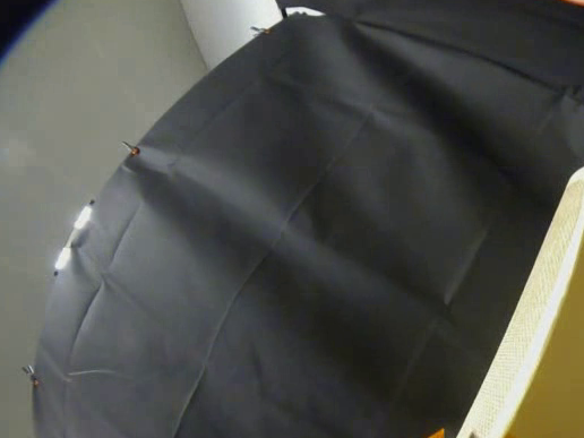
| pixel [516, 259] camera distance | 589mm |
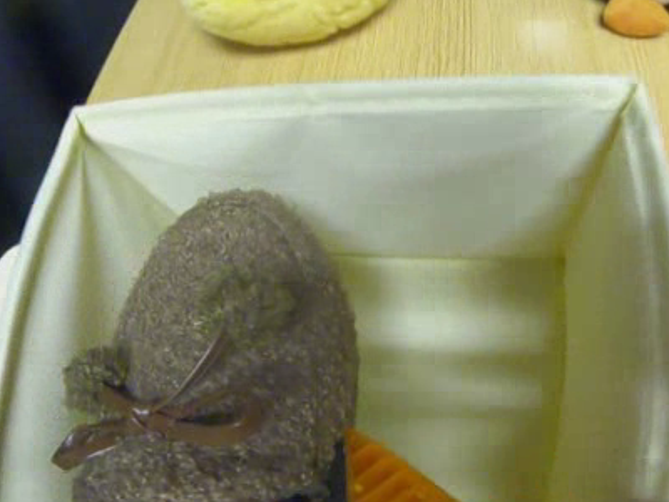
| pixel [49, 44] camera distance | 666mm |
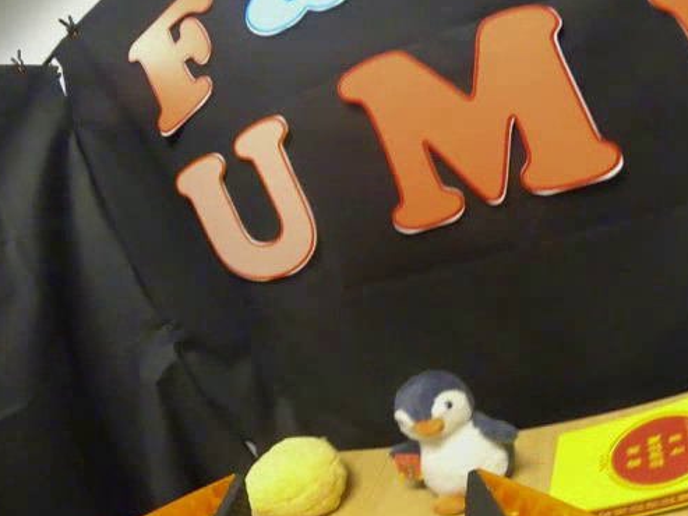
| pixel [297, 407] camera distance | 1033mm |
